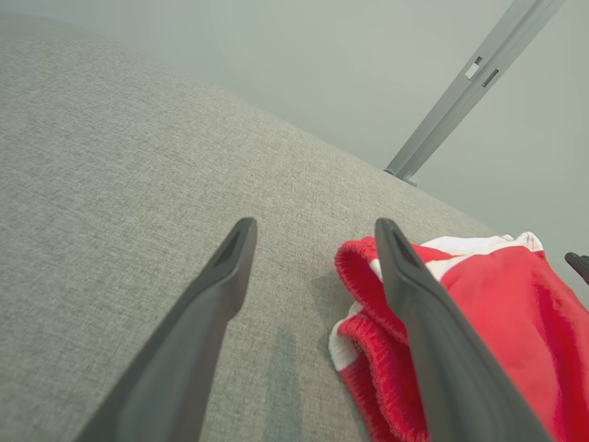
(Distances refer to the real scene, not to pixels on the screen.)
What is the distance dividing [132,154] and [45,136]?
0.138 ft

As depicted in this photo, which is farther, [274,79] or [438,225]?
[274,79]

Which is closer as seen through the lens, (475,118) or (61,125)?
(61,125)

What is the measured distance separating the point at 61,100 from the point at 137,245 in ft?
0.378

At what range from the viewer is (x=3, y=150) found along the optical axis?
0.462 ft

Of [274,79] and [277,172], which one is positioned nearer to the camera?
[277,172]

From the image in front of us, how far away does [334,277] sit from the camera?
0.173m

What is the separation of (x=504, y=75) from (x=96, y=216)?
23.53 inches

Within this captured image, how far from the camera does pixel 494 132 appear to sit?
0.527m

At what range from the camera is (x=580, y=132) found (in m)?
0.498

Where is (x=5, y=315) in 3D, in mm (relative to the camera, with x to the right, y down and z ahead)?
(-97, 32, 101)

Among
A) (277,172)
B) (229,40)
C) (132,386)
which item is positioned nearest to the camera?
(132,386)

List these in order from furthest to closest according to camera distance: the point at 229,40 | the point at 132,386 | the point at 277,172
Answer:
1. the point at 229,40
2. the point at 277,172
3. the point at 132,386

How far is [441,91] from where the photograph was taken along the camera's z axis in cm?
49.8

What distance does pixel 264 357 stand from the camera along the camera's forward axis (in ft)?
0.417

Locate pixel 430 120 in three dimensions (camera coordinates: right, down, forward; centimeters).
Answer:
(24.8, -18.4, 53.6)

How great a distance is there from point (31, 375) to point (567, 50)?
688mm

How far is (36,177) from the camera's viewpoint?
0.138 metres

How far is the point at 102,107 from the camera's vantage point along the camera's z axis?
188 millimetres

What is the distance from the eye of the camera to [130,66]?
0.765ft

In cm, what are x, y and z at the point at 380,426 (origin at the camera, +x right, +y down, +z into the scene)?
(3.5, 8.4, 12.2)

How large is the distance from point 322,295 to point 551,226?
28.17 inches

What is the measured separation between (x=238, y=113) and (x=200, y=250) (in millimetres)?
153
